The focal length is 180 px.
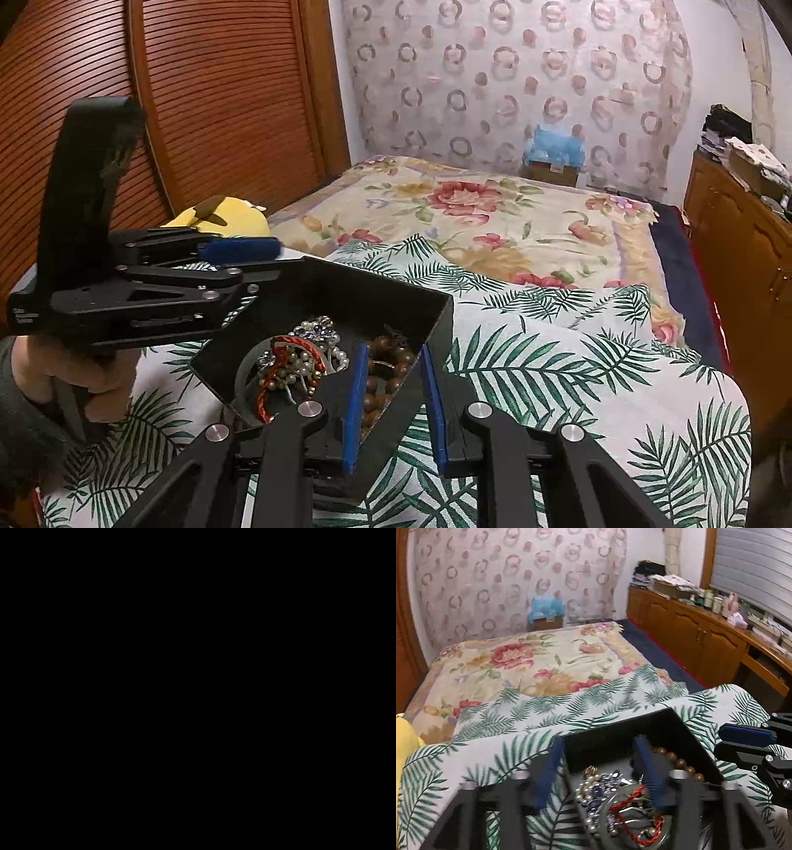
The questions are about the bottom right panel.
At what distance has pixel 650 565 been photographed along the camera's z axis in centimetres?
160.6

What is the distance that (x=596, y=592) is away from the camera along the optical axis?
1.809m

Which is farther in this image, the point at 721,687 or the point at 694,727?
the point at 721,687

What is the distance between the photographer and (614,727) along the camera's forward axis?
170 mm

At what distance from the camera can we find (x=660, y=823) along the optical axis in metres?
0.117

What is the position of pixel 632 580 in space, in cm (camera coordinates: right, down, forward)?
(45.4, -130.3, 186.7)

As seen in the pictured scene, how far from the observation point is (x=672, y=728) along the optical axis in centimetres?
18.5

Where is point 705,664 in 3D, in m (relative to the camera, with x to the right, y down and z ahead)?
(0.879, -0.198, 1.241)

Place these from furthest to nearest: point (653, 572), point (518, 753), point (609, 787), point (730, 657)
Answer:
point (653, 572) > point (730, 657) > point (518, 753) > point (609, 787)

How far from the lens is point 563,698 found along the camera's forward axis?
2.202 ft

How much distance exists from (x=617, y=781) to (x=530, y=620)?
183.0 cm

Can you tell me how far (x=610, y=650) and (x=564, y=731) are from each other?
0.849m

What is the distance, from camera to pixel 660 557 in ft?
5.542

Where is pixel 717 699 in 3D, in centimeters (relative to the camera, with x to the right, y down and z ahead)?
(23.0, 1.8, 28.4)

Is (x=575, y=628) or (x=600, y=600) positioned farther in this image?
(x=600, y=600)

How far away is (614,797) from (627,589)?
2.249m

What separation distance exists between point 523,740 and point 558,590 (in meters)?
1.865

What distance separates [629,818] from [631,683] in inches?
20.41

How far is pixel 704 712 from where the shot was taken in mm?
260

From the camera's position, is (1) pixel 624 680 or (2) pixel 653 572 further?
(2) pixel 653 572

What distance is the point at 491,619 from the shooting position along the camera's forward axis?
156.7 centimetres

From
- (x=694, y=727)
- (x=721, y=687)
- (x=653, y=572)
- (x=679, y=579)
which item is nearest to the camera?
(x=694, y=727)

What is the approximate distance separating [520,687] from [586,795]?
25.87 inches
